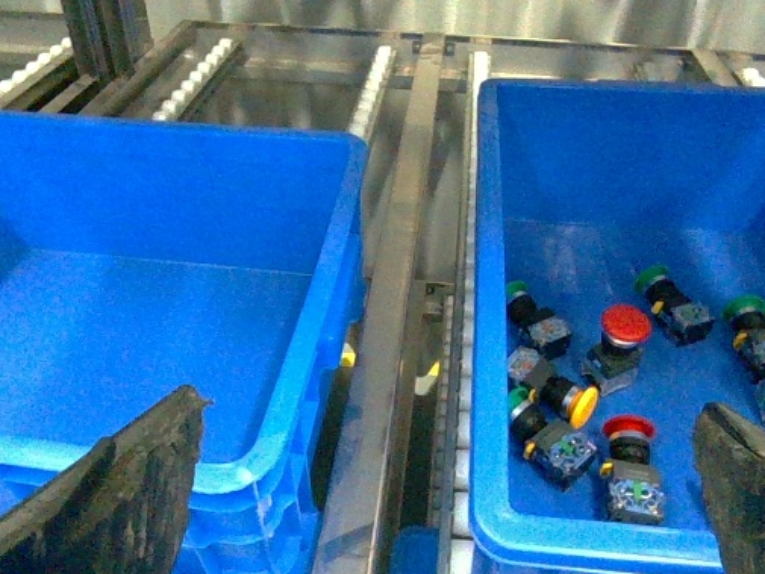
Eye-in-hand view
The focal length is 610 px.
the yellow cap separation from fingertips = 417 millimetres
